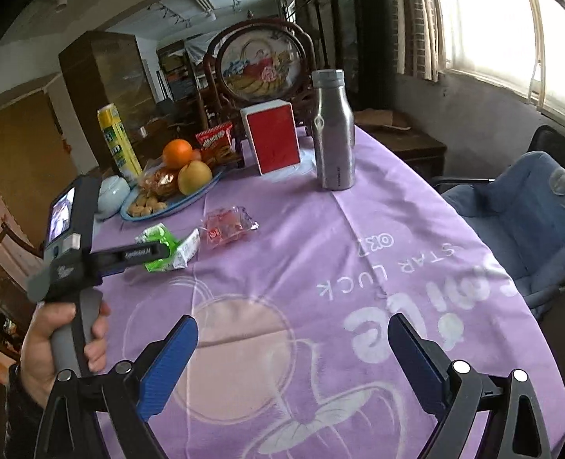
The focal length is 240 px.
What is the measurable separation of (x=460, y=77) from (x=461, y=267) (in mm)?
1145

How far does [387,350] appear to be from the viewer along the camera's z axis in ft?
0.66

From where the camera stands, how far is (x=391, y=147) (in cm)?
111.4

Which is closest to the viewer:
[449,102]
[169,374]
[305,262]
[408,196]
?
[169,374]

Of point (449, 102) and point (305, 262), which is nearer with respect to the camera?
point (305, 262)

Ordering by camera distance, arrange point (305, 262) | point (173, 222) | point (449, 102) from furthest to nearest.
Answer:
point (449, 102)
point (173, 222)
point (305, 262)

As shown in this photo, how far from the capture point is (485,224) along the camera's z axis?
62.7cm

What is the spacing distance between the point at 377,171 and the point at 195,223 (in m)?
0.36

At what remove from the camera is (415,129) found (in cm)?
126.3

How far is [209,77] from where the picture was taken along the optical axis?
1.543 ft

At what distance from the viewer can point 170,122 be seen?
6.476 ft

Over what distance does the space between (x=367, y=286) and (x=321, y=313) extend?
0.06m

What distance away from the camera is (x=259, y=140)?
0.47 m

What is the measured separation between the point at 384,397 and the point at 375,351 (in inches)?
1.96

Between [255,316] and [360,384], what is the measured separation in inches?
5.51

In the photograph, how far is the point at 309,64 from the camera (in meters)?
0.49

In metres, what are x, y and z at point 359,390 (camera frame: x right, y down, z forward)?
(0.071, 0.148, 0.179)

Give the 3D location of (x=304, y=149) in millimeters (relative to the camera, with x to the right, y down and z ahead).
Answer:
(54, -204, 589)

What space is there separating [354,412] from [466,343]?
13.9 cm

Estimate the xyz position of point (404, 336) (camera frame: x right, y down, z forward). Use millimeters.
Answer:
(54, 46, 88)

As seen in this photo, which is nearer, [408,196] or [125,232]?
[408,196]

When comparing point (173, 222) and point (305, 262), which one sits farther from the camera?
point (173, 222)

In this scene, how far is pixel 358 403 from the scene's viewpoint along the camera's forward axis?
170 mm
